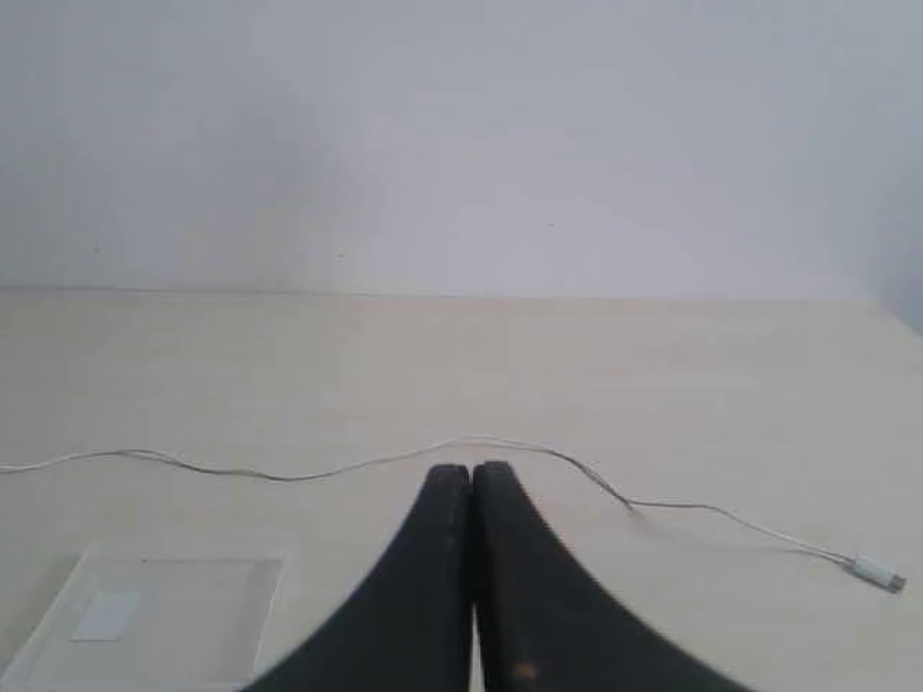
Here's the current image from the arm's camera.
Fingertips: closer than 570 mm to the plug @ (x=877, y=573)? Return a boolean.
true
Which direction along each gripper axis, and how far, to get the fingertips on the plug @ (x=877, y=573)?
right 231 mm, down 196 mm, forward 218 mm
